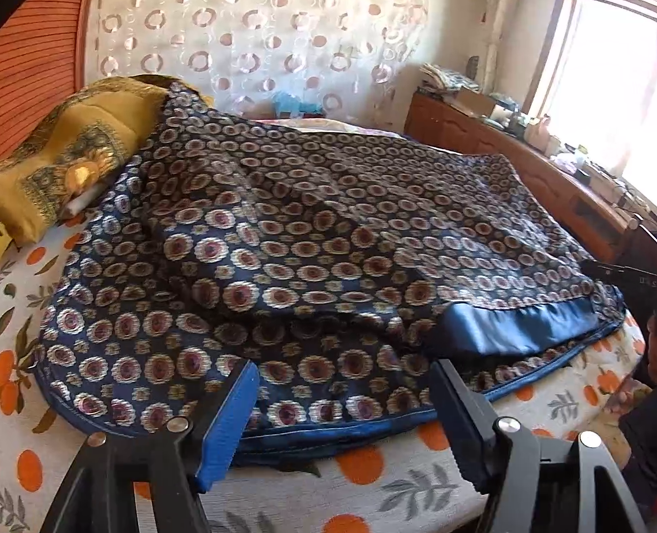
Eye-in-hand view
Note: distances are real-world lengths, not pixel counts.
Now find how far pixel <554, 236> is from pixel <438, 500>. 36.4 centimeters
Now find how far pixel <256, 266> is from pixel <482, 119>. 189.1 centimeters
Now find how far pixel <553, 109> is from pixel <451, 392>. 218.2 centimeters
